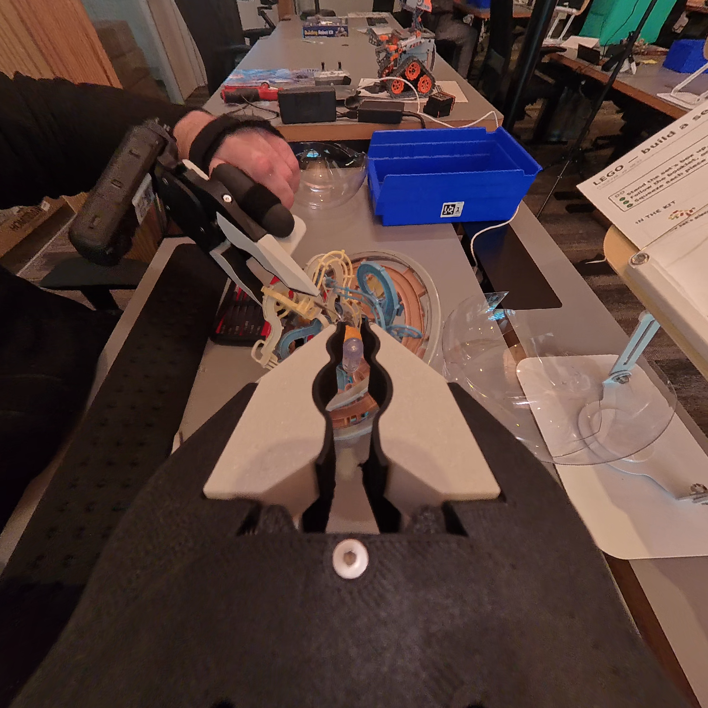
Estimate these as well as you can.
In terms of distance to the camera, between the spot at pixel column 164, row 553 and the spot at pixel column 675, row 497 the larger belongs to the spot at pixel column 675, row 497.
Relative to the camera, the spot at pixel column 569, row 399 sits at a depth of 36.7 centimetres.
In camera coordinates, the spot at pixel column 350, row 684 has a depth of 3.8 centimetres.
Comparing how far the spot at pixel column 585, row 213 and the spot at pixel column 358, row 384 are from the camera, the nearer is the spot at pixel column 358, row 384.
